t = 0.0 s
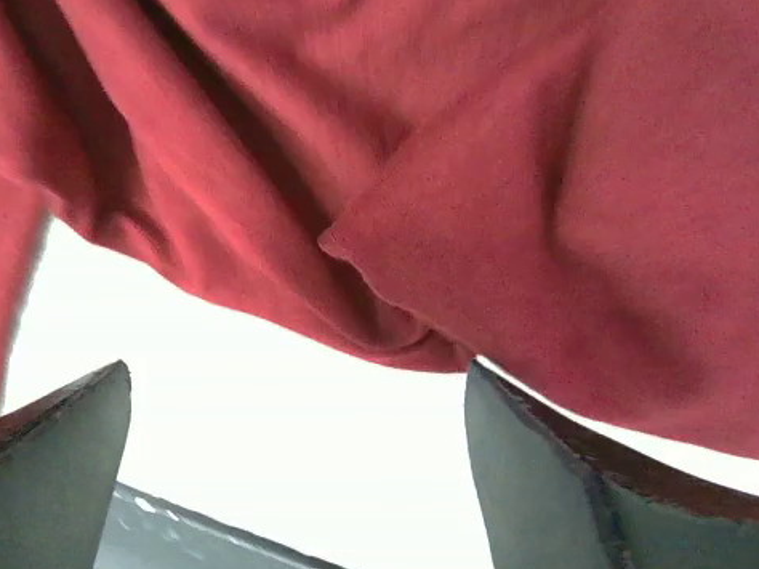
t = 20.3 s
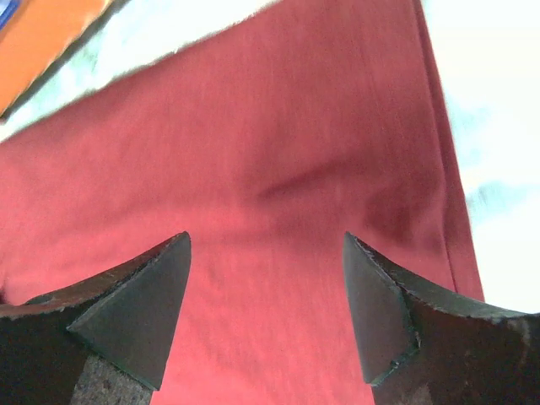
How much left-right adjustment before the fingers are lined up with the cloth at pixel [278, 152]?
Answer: 0.6 cm to the right
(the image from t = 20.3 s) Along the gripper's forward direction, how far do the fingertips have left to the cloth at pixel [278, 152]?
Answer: 4.3 cm
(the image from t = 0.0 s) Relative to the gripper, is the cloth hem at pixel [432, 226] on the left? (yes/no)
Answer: no
